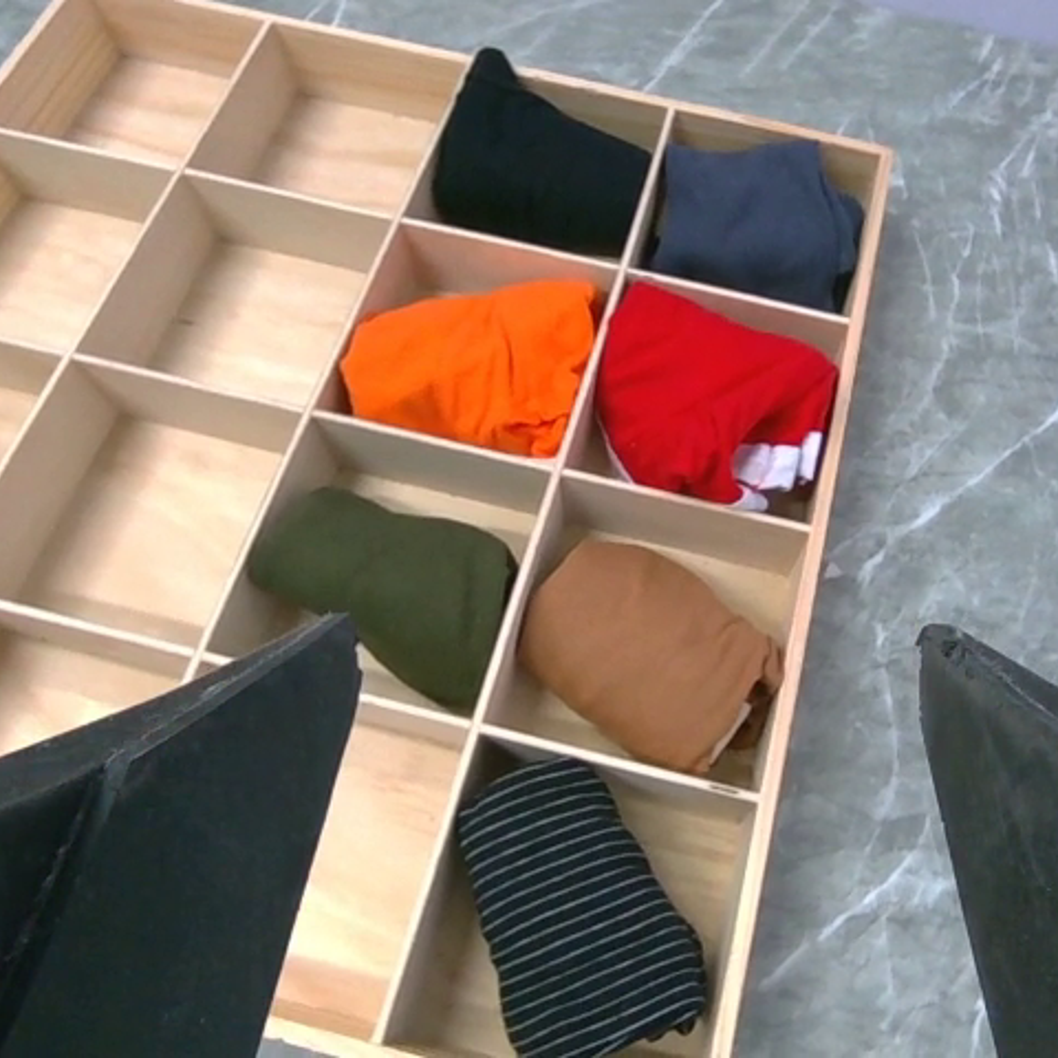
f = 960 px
Operator: For my lab report, what is the width of the orange cloth @ (466, 364)?
Robot: 3.9 in
Operator: Tell me how far it is between the brown cloth roll @ (646, 655) and the wooden tray @ (42, 417).
Robot: 10.8 in
Operator: Report the depth value at the orange cloth @ (466, 364).
Robot: 16.4 in
